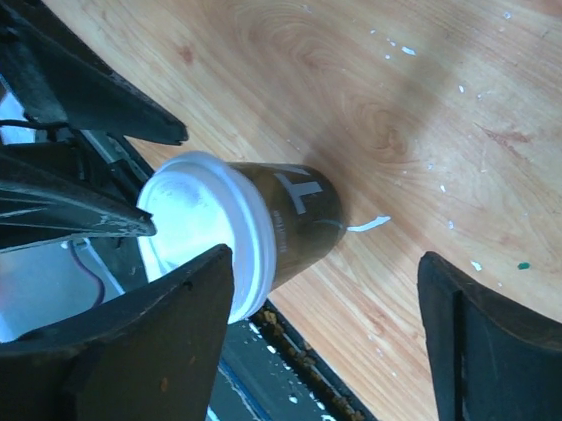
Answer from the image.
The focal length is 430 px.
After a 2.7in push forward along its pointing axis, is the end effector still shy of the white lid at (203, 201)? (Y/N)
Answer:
N
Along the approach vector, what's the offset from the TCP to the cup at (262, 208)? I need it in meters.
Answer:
Something like 0.046m.
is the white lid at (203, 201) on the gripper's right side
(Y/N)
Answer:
N
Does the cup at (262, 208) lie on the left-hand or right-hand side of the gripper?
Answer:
left
